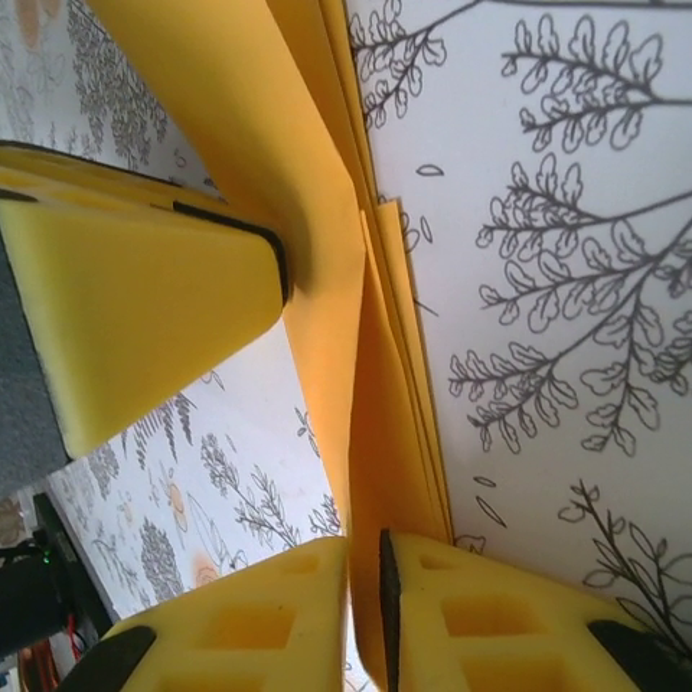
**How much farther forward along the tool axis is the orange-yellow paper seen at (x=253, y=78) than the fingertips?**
Approximately 36 mm.

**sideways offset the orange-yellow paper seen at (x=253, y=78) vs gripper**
19 mm left.

